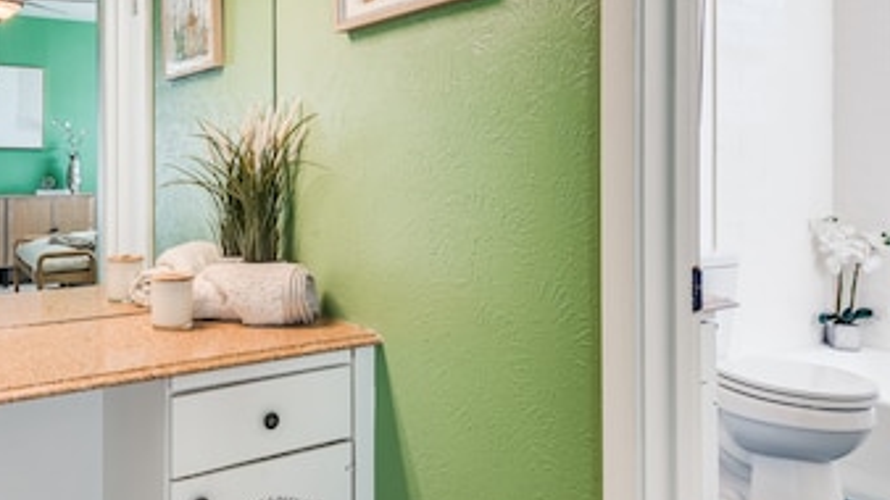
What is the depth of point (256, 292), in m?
1.552
